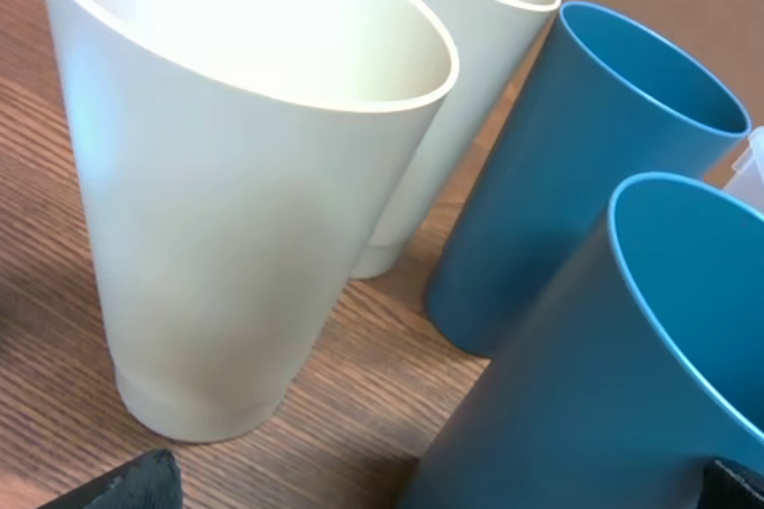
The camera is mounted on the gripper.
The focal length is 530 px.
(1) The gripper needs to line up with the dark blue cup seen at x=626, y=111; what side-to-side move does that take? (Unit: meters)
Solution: Roughly 0.065 m to the right for the dark blue cup seen at x=626, y=111.
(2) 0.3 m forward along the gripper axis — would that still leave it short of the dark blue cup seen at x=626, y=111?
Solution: no
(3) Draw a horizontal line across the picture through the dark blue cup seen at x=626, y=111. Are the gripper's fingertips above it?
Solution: No.
